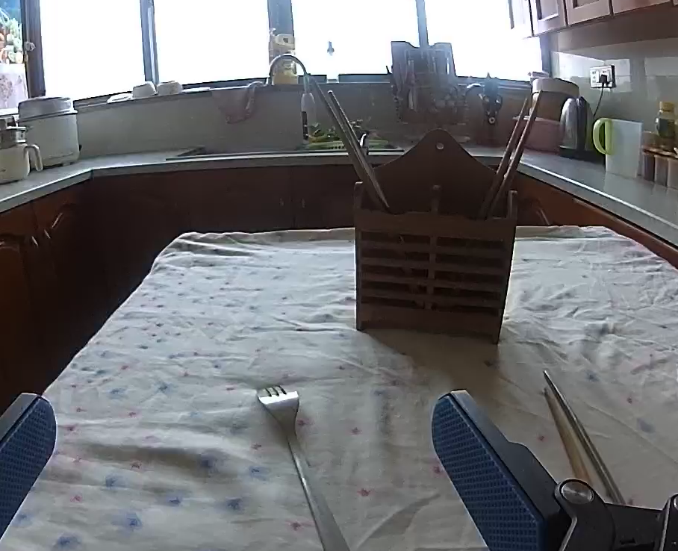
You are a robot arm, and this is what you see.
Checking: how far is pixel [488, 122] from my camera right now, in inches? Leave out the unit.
67.7
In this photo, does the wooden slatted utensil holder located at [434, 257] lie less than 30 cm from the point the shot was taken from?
no
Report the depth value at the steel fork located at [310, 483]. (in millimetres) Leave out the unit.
252
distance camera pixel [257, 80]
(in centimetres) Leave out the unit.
197.2
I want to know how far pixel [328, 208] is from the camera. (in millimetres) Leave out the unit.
1462
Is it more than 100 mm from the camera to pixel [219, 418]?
yes
